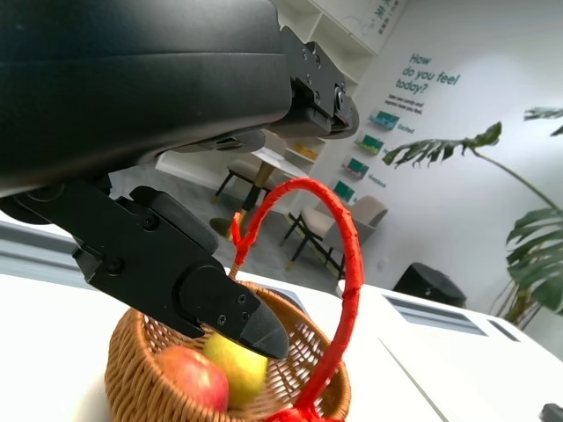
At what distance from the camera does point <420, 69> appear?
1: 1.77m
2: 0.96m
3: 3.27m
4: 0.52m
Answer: 3: 3.27m
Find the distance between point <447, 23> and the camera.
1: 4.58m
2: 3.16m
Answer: 2: 3.16m
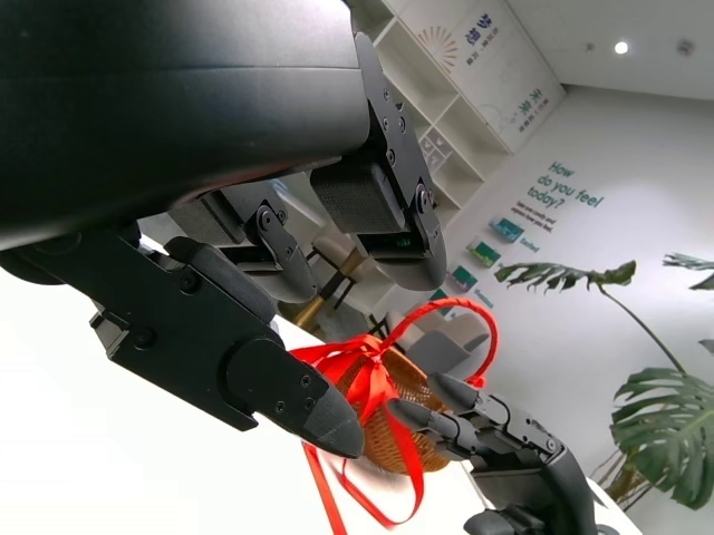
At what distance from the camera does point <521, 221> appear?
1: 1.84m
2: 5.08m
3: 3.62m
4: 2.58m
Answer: 3: 3.62m
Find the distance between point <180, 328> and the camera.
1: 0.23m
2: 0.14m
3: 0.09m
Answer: 3: 0.09m
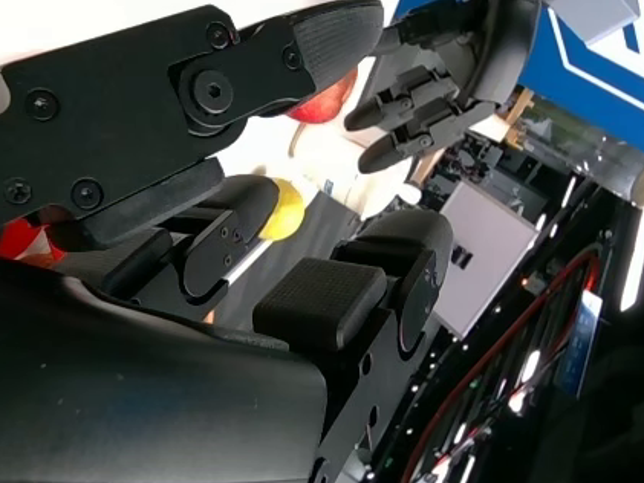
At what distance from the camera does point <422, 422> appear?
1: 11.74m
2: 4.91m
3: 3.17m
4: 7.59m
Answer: 2: 4.91m
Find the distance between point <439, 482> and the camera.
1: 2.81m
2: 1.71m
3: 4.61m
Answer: 3: 4.61m
